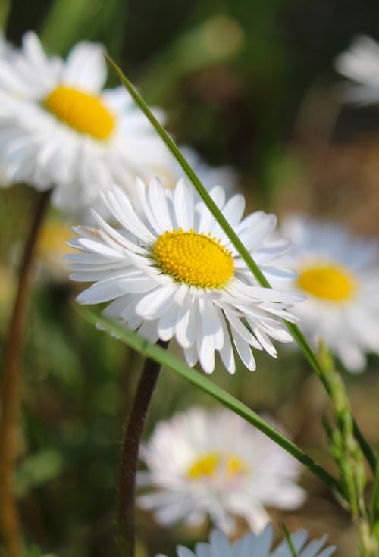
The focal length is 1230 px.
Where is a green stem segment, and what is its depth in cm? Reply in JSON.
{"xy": [234, 242], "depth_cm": 12.9}
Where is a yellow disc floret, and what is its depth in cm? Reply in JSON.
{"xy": [194, 258], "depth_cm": 13.4}
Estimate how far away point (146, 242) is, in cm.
13.8
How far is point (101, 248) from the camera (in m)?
0.125
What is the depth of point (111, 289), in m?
0.128
